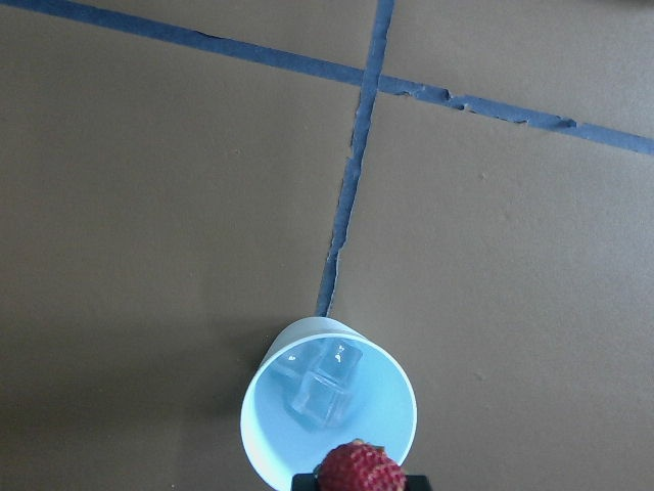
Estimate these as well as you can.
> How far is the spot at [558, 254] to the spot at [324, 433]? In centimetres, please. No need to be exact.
18
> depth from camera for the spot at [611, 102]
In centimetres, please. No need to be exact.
30
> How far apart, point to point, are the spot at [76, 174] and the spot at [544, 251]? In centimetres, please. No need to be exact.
28
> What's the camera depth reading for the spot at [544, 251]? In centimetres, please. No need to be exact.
30
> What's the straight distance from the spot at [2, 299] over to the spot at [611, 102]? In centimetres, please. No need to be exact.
38
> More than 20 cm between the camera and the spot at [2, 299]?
Yes.
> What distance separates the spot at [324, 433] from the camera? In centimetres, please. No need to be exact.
27
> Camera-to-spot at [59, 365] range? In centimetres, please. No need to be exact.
28
